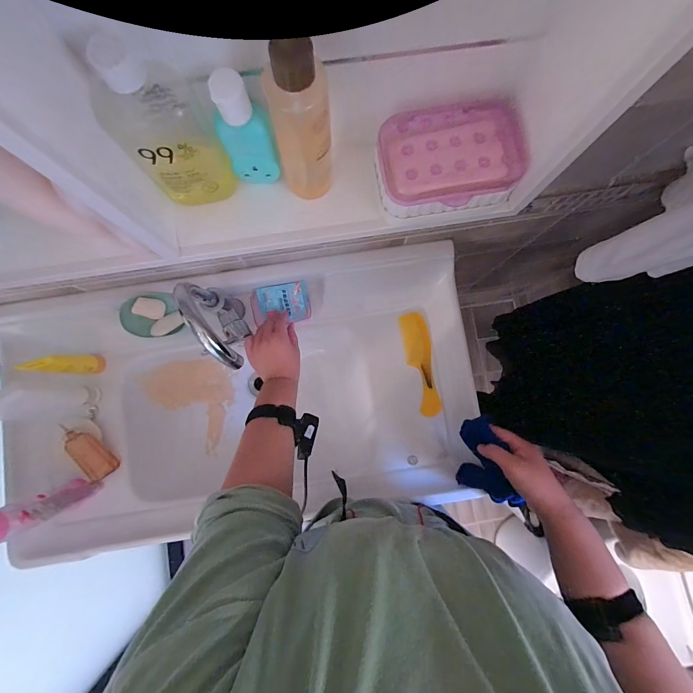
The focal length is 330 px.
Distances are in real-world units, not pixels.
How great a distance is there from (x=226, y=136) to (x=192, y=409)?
59.2 cm

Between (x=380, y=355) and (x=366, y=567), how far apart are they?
43.0cm

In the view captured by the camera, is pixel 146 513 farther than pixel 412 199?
Yes

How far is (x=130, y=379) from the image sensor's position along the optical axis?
0.674 meters

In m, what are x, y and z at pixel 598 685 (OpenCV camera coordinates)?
(0.169, 0.228, 0.219)

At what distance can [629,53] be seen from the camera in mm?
180

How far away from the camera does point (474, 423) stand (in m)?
0.525

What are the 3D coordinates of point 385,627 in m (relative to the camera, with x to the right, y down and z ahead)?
(0.028, 0.200, 0.231)

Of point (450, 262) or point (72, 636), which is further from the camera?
point (72, 636)

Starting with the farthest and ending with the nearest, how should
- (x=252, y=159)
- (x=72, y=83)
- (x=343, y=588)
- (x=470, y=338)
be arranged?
1. (x=470, y=338)
2. (x=252, y=159)
3. (x=343, y=588)
4. (x=72, y=83)

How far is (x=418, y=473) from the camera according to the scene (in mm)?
628

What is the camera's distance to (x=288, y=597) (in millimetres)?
243

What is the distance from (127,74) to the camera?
0.193 metres

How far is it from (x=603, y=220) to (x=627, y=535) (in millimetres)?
585

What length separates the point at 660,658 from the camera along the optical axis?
1.103ft

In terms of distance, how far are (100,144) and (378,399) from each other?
1.834ft

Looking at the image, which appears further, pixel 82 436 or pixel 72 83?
pixel 82 436

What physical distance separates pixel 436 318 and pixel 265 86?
50.5 cm

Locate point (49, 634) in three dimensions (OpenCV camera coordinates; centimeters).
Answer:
(-64.0, 62.1, 70.0)

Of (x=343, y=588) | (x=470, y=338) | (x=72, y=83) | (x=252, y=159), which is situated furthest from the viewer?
(x=470, y=338)

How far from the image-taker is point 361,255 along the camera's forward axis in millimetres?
607

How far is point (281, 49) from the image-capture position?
0.192m

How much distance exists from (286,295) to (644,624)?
0.662 meters
